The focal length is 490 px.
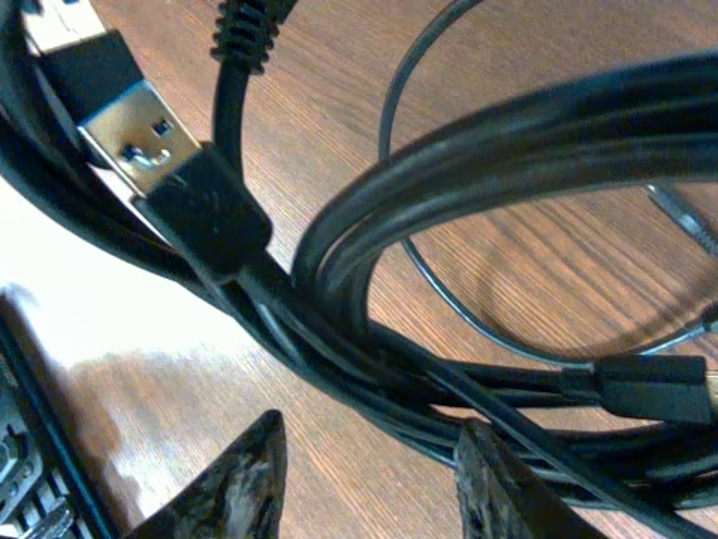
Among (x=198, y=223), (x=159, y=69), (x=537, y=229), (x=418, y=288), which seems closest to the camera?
(x=198, y=223)

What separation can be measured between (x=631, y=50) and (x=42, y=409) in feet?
1.593

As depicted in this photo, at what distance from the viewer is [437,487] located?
263mm

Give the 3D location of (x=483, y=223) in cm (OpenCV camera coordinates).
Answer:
(7.1, -2.6, 27.5)

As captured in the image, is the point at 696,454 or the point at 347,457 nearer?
the point at 696,454

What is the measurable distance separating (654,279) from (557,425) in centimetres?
8.7

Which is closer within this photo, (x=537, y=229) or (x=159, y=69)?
(x=537, y=229)

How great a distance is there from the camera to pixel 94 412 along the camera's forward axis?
38.2 centimetres

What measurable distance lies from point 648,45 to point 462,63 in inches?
3.99

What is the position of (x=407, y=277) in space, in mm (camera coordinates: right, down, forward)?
(29, 5, 289)

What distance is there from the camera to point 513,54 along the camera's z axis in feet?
0.933

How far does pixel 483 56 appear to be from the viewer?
0.292m

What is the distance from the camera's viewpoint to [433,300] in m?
0.281

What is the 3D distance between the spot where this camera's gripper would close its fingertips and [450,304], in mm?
186

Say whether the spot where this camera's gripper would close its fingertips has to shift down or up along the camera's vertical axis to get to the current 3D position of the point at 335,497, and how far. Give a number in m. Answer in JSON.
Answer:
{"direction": "down", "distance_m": 0.100}

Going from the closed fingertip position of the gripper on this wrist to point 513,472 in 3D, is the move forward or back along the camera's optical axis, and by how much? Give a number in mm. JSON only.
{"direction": "back", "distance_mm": 25}

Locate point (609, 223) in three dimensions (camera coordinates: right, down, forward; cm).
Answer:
(13.0, -2.4, 24.7)

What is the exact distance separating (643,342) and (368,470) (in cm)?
16.4

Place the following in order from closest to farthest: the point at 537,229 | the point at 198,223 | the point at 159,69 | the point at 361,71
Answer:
1. the point at 198,223
2. the point at 537,229
3. the point at 361,71
4. the point at 159,69

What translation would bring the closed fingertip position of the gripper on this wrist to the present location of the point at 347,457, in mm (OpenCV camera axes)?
(-9, 77, 193)

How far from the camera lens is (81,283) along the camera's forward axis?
412 millimetres

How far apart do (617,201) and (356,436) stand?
19.4cm

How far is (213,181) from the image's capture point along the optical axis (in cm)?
7.9

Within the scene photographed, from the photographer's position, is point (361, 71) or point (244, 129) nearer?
point (361, 71)

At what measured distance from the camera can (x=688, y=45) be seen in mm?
245

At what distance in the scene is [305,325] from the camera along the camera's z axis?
0.310 feet

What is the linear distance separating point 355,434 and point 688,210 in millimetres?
215
